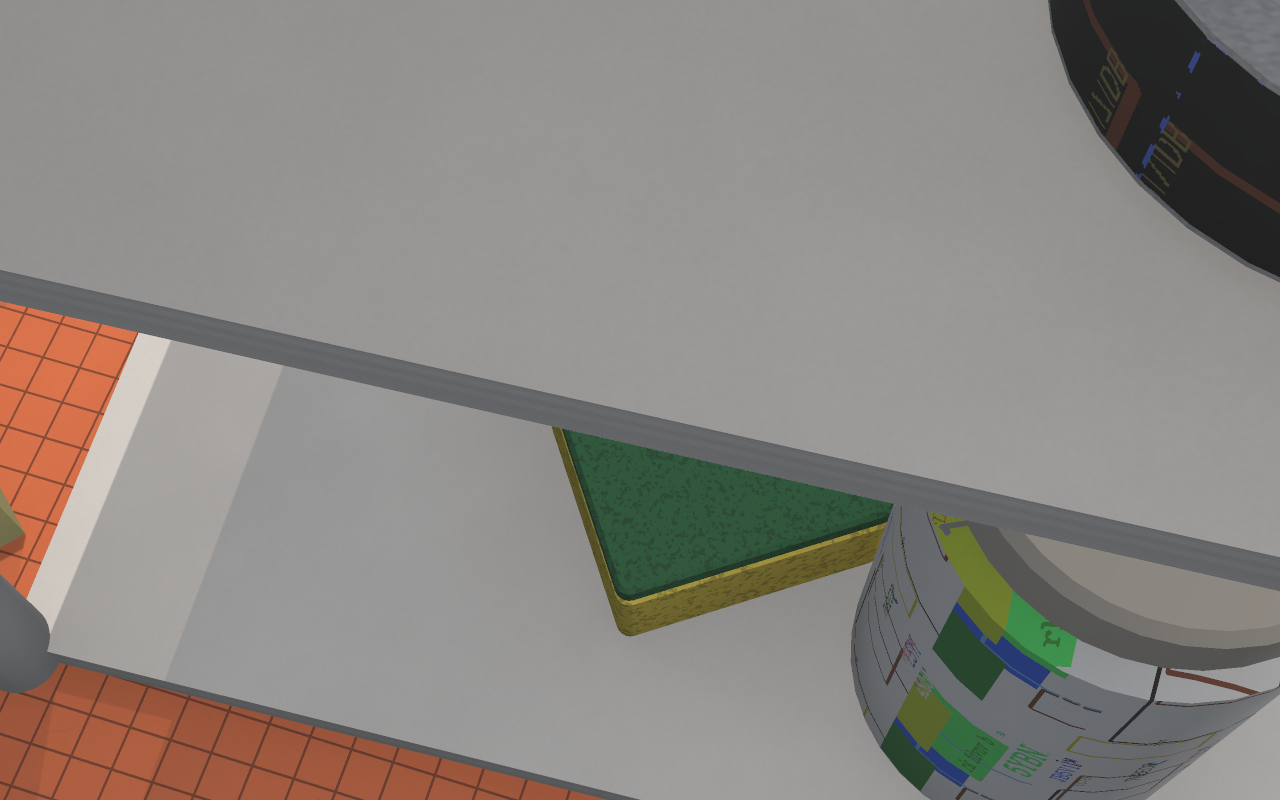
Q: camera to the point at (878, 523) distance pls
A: Approximately 35.4 cm
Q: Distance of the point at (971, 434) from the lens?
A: Approximately 17.9 cm
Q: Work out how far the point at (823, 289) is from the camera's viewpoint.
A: Approximately 18.6 cm
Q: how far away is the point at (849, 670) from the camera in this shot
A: Approximately 36.9 cm
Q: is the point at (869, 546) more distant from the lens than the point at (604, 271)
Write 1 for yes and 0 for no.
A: 1
